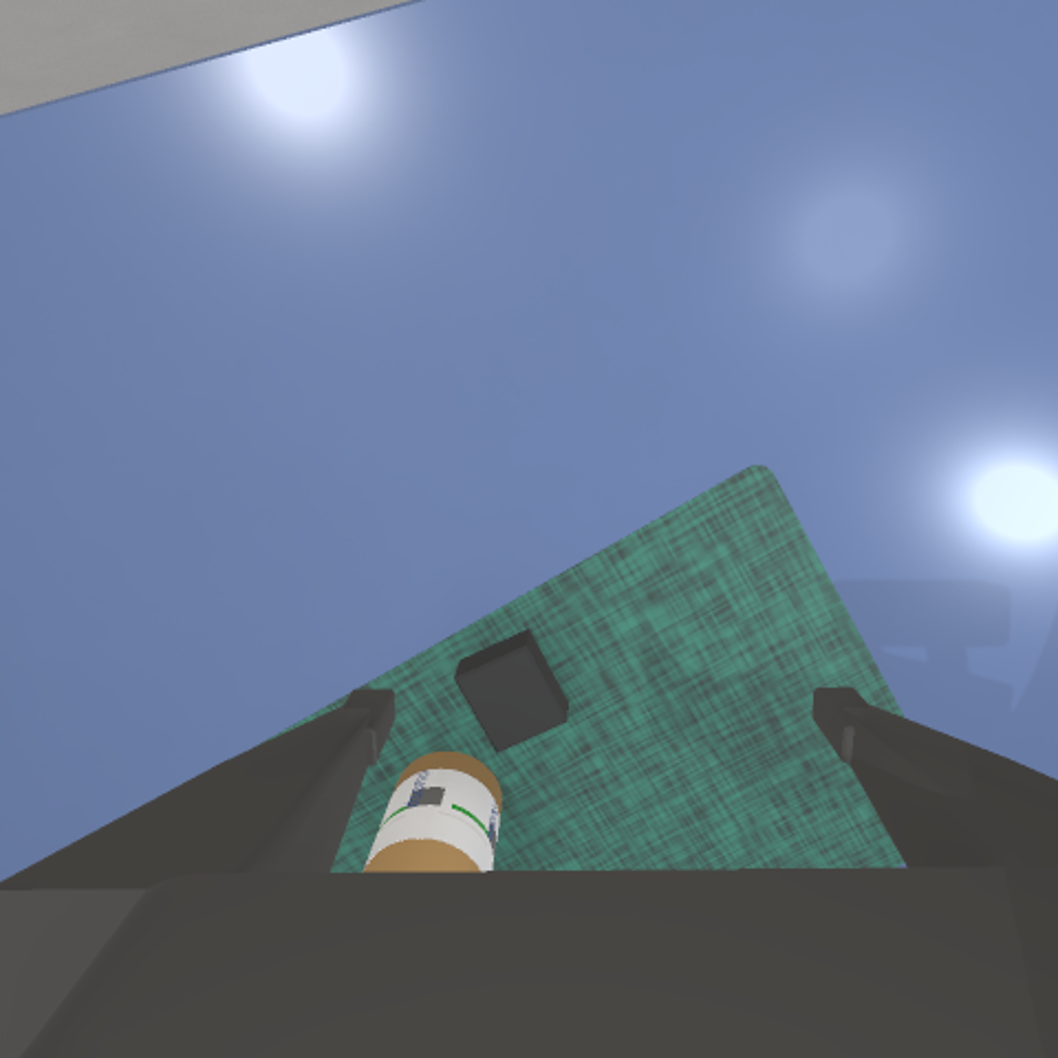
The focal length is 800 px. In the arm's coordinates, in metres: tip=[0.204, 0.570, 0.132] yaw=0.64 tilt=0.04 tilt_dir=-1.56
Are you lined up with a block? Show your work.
Block: at (512, 691)
Where the gripper would land: (589, 493)
Offset right in the image ≈ -0.032 m
Offset up in the image ≈ -0.081 m
Image right, in the arm's axes = (cos(yaw), sin(yaw)) = (cos(0.64), sin(0.64)) = (0.802, 0.597)
Image up, in the arm's axes = (-sin(yaw), cos(yaw)) = (-0.597, 0.802)
Move = offset right × image right + offset up × image up = -0.032 × (0.802, 0.597) + (-0.081) × (-0.597, 0.802) = (0.023, -0.084) m
Target = tip + move = (0.204, 0.570) + (0.023, -0.084) = (0.227, 0.486) m
Distance to move = √(0.023² + (-0.084)²) = 0.087 m
Lined up (within 0.02 m)? 0.087 ≥ 0.02, so no
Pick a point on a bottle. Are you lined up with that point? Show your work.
Bottle: at (439, 818)
Where the gripper would land: (589, 493)
Offset right in the image ≈ -0.059 m
Offset up in the image ≈ -0.123 m
Image right, in the arm's axes = (cos(yaw), sin(yaw)) = (cos(0.64), sin(0.64)) = (0.802, 0.597)
Image up, in the arm's axes = (-sin(yaw), cos(yaw)) = (-0.597, 0.802)
Move = offset right × image right + offset up × image up = -0.059 × (0.802, 0.597) + (-0.123) × (-0.597, 0.802) = (0.026, -0.134) m
Target = tip + move = (0.204, 0.570) + (0.026, -0.134) = (0.230, 0.436) m
Distance to move = √(0.026² + (-0.134)²) = 0.136 m
Lined up (within 0.02 m)? 0.136 ≥ 0.02, so no
